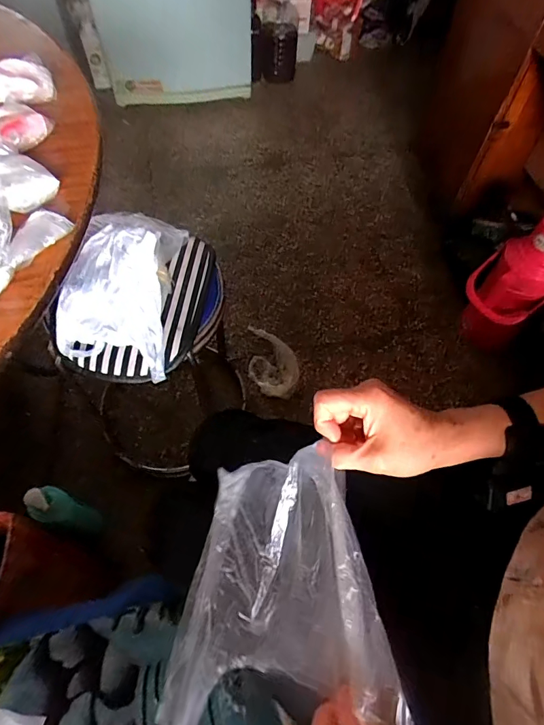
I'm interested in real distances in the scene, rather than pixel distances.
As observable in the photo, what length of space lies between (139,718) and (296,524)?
255 millimetres

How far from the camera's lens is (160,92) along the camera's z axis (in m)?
1.631

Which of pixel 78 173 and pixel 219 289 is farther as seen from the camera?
pixel 219 289

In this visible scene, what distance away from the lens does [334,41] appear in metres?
2.051

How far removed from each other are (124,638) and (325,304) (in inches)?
39.50

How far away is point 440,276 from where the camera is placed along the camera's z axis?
1.283m

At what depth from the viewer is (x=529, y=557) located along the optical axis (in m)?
0.354

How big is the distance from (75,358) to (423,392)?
887 mm

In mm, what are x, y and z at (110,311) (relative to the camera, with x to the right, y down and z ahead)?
(-235, -75, 619)

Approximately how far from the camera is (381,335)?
1.249 meters

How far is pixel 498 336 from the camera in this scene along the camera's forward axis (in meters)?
1.202

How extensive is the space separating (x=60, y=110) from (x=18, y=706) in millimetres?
602

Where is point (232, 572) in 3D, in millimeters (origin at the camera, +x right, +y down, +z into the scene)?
(-40, 212, 429)

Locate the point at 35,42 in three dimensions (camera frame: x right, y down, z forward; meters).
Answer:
(-0.280, -0.378, 0.503)

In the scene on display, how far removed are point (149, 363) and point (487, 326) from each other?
995mm

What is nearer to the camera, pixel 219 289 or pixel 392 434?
pixel 392 434

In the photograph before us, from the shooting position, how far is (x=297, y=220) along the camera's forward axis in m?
1.444

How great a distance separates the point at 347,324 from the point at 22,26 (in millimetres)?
959

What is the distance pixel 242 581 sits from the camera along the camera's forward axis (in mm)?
425

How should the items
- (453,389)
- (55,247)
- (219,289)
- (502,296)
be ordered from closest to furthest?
(55,247)
(219,289)
(502,296)
(453,389)

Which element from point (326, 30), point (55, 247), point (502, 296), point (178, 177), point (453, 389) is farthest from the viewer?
point (326, 30)

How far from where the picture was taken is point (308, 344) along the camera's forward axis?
1.207 meters
